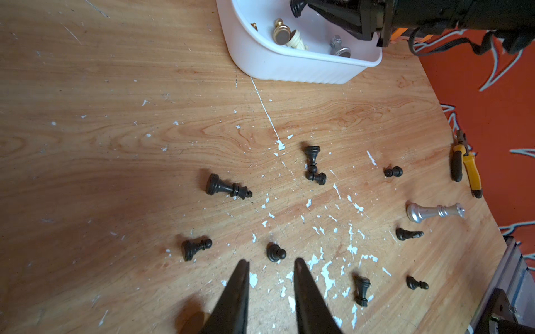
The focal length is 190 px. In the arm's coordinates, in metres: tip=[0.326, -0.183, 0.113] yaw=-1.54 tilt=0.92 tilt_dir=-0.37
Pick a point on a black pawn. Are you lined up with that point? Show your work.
Black pawn: at (413, 283)
Spot straight below the gripper: (224, 252)
Gap right in the picture ≈ 0.274 m
Gap up in the picture ≈ -0.048 m
Picture right, in the arm's axes = (cos(yaw), sin(yaw)) = (cos(-1.54), sin(-1.54)) = (0.031, -1.000)
Picture up, in the arm's axes = (-sin(yaw), cos(yaw)) = (1.000, 0.031)
Move = gap right × picture right + gap up × picture up = 0.274 × (0.031, -1.000) + (-0.048) × (1.000, 0.031) = (-0.040, -0.275) m
Goal = tip + move = (0.326, -0.183) + (-0.040, -0.275) = (0.286, -0.458) m
Length of the move = √((-0.040)² + (-0.275)²) = 0.278 m
Lined up (within 0.02 m)? 0.278 ≥ 0.02, so no
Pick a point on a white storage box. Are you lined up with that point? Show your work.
White storage box: at (268, 60)
Spot straight below the gripper: (224, 252)
Gap right in the picture ≈ 0.023 m
Gap up in the picture ≈ 0.184 m
Picture right, in the arm's axes = (cos(yaw), sin(yaw)) = (cos(-1.54), sin(-1.54)) = (0.031, -1.000)
Picture up, in the arm's axes = (-sin(yaw), cos(yaw)) = (1.000, 0.031)
Move = gap right × picture right + gap up × picture up = 0.023 × (0.031, -1.000) + 0.184 × (1.000, 0.031) = (0.185, -0.017) m
Goal = tip + move = (0.326, -0.183) + (0.185, -0.017) = (0.511, -0.200) m
Length of the move = √(0.185² + (-0.017)²) = 0.186 m
Lined up (within 0.02 m)? 0.186 ≥ 0.02, so no
